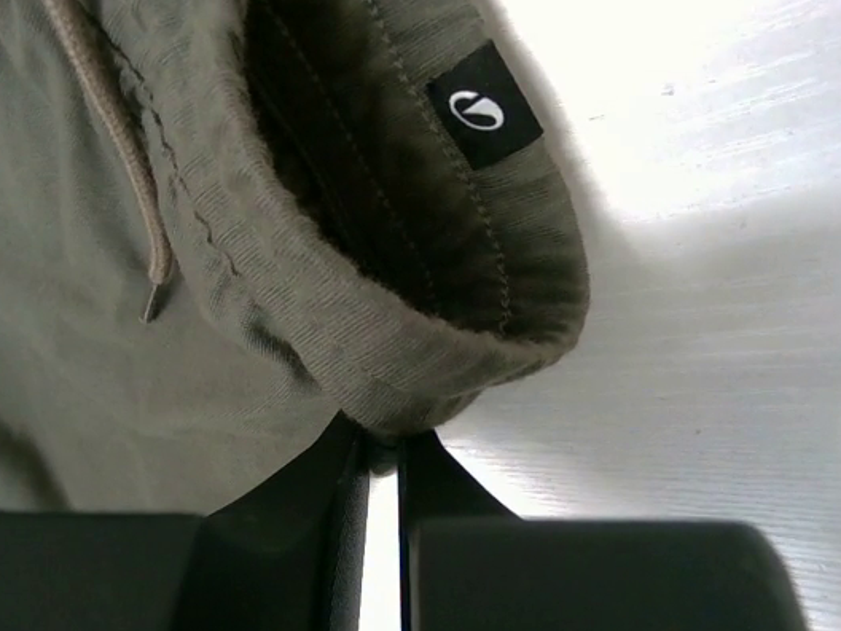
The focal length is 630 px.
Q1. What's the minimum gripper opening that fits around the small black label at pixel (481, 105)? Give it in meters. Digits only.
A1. 0.015

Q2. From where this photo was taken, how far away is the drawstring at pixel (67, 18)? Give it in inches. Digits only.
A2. 5.5

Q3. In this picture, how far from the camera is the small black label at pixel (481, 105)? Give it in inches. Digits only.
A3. 4.5

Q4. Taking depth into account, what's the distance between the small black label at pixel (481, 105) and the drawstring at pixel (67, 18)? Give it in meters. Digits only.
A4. 0.099

